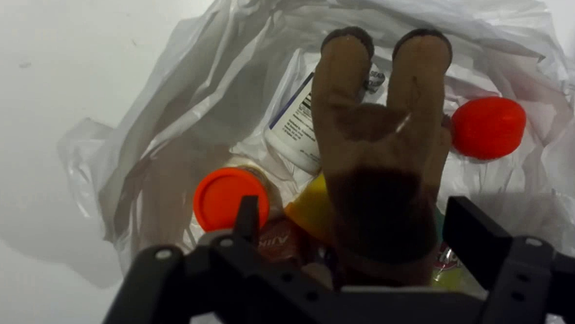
Camera-to-white bottle at column 295, row 126 range?
A) 171.5cm B) 23.2cm C) 45.2cm D) 88.0cm
B
Which is nearest the camera out of the red-capped bottle at column 228, row 199 and the spot at pixel column 101, row 271?
A) the red-capped bottle at column 228, row 199 B) the spot at pixel column 101, row 271
A
The spot at pixel column 139, row 317 closer than the spot at pixel column 1, row 40?
A) Yes B) No
A
What's the range from the camera to the spot at pixel column 513, row 116?
A) 4.8cm B) 10.4cm C) 22.6cm D) 48.9cm
C
Depth to the spot at pixel column 250, row 33, please.
A) 6.7cm B) 13.6cm C) 9.6cm D) 19.3cm
D
How far apart, point to point, are the red-capped bottle at column 228, row 199 and the white bottle at column 295, row 126?
A) 6.5cm B) 12.6cm
A
How far into the scene is the spot at pixel column 5, row 16, counting from the camera?
A) 84.3cm B) 28.5cm C) 41.0cm D) 58.7cm
B
